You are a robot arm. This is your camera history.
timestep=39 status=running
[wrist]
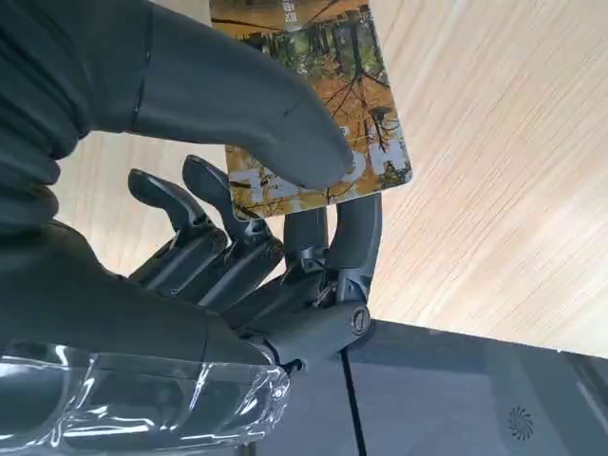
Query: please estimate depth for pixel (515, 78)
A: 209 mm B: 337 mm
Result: A
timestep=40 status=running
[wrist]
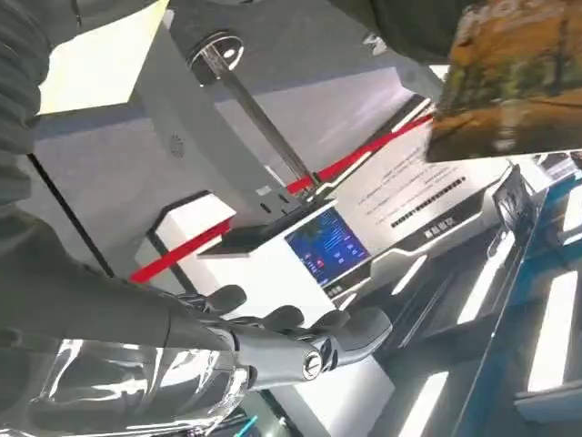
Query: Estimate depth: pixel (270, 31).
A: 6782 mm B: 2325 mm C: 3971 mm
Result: B
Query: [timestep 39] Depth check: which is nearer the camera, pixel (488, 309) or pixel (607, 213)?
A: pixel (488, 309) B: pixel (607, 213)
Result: B
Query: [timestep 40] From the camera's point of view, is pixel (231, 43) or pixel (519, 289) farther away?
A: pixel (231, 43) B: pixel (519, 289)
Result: B
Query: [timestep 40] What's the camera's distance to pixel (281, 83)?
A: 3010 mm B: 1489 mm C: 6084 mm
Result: A
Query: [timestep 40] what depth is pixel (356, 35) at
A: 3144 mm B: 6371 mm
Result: A
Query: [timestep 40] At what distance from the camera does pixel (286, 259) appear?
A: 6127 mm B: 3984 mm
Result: B
